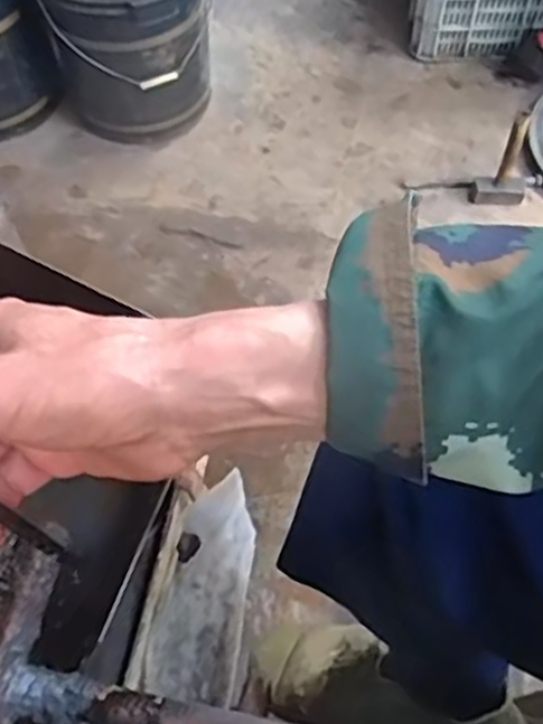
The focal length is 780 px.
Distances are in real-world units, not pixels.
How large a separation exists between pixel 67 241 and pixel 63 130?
36.7cm

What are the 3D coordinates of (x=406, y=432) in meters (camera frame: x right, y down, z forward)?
(0.049, 0.025, 0.287)

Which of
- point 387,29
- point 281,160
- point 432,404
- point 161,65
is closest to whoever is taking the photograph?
point 432,404

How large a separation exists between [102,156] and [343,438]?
5.334 feet

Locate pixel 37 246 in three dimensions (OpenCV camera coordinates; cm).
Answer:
(-50.1, -24.7, 162.8)

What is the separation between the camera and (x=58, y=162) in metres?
1.79

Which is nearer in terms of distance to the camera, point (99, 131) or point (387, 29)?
point (99, 131)

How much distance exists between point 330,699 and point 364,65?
1.61 meters

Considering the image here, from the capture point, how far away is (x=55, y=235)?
164.3 cm

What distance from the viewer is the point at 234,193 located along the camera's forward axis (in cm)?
169.2

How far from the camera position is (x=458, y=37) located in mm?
1864

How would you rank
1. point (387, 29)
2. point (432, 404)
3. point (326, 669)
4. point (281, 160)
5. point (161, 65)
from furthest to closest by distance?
point (387, 29), point (281, 160), point (161, 65), point (326, 669), point (432, 404)

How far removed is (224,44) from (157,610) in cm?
180.2

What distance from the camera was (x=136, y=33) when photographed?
1.50 metres

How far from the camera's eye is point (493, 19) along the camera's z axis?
1.81 meters

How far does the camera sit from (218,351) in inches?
10.77

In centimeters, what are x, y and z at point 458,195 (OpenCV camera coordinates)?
(40.0, -35.9, 167.1)

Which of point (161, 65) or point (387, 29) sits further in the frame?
point (387, 29)

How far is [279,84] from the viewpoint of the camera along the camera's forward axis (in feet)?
6.30

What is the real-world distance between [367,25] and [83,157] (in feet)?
2.71

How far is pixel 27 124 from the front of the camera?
180.2 centimetres

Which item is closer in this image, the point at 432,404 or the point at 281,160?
the point at 432,404

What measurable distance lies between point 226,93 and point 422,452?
5.715 feet
